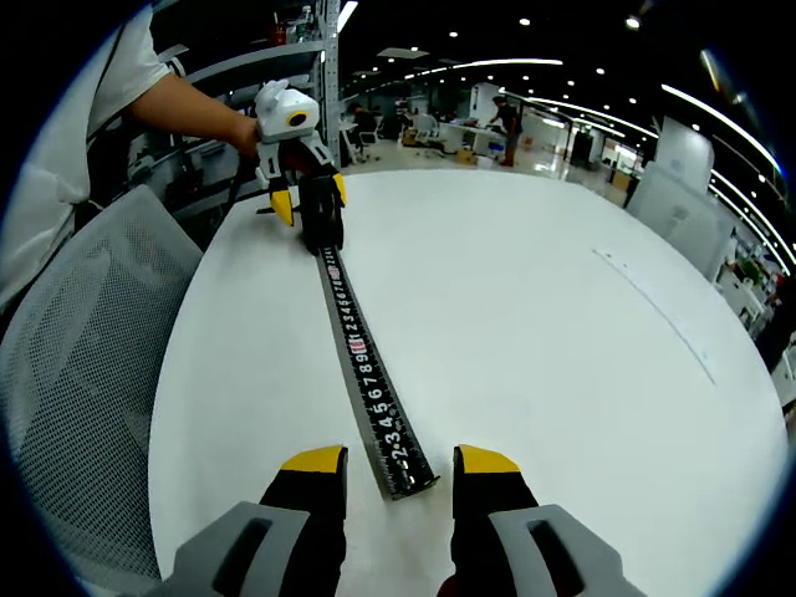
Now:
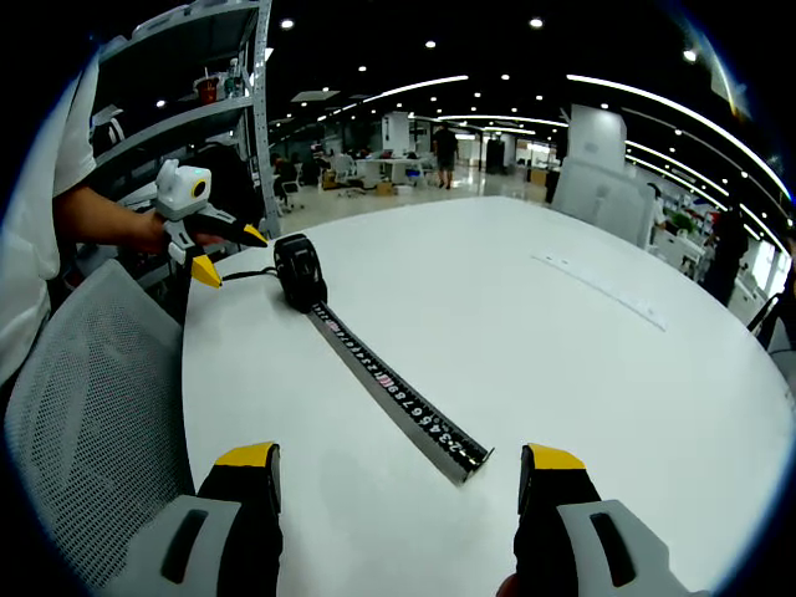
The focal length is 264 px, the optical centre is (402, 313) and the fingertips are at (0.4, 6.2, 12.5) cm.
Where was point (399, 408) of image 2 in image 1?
[356, 384]
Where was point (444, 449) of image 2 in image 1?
[383, 452]
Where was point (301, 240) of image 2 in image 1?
[324, 179]
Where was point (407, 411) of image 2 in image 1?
[363, 389]
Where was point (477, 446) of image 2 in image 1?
[425, 464]
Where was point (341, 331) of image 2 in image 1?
[340, 280]
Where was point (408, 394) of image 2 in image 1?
[375, 370]
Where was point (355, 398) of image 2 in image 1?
[322, 360]
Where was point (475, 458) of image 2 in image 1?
[416, 477]
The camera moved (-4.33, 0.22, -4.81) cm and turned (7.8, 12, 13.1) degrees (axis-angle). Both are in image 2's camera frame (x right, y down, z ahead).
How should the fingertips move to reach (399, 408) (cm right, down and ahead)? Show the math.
Match in image 1: (356, 384)
Lens distortion: small
With the camera's turn undone = (356, 384) rotated by (-7.8, -12, -13.1) degrees = (316, 446)
Shift in x = 316 - 399 = -83 px
Pixels from centre = 316 - 402 = -86 px
Depth = (focal length * move right - pixels from centre * move ahead) / shift = (264 * (-4.33) - (-86) * (-4.81)) / (-83) = (-1143.12 - 413.66) / (-83) = -1556.78 / (-83) = 18.8 cm
Right of the camera: about -0.2 cm
Down from the camera: about 7.1 cm
Offset = (right, down, depth) - fingertips = (-0.2, 7.1, 18.8) - (0.4, 6.2, 12.5) = (-0.6, 0.9, 6.3) cm
Between the fingers? no
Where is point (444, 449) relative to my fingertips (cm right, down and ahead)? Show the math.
Match in image 1: (383, 452)
Lens distortion: small
With the camera's turn undone = (383, 452) rotated by (-7.8, -12, -13.1) degrees = (363, 514)
Shift in x = 363 - 444 = -81 px
Pixels from centre = 363 - 402 = -39 px
Depth = (focal length * move right - pixels from centre * move ahead) / shift = (264 * (-4.33) - (-39) * (-4.81)) / (-81) = (-1143.12 - 187.59) / (-81) = -1330.71 / (-81) = 16.4 cm
Right of the camera: about 2.9 cm
Down from the camera: about 9.4 cm
Offset = (right, down, depth) - fingertips = (2.9, 9.4, 16.4) - (0.4, 6.2, 12.5) = (2.5, 3.2, 3.9) cm
Between the fingers? no
